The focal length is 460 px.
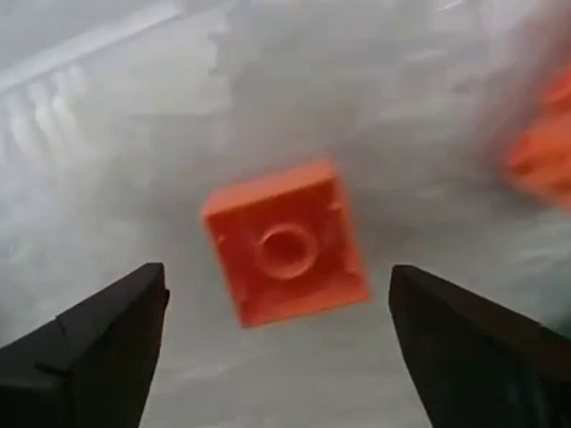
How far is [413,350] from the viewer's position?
98 mm

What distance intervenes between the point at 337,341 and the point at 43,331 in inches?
3.67

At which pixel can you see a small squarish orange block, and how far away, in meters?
(283, 244), 0.112 meters

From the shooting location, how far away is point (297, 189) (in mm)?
108

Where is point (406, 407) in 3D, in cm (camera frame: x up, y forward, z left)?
(-6.0, 15.0, -3.7)

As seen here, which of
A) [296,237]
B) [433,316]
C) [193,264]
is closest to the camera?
[433,316]

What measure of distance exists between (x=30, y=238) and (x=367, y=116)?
0.334 ft

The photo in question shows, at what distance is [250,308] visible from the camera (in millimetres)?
117

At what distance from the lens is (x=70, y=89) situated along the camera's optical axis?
0.381 feet

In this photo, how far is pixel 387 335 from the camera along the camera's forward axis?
0.142 m

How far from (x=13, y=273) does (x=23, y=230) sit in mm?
15

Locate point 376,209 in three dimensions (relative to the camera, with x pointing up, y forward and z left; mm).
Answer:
(1, 129, -24)

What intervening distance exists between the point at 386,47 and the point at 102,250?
95mm

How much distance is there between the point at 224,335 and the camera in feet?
0.461

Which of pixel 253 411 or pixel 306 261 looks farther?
pixel 253 411

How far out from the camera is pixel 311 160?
0.409ft

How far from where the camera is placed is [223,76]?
11.7cm

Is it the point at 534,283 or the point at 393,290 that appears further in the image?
the point at 534,283
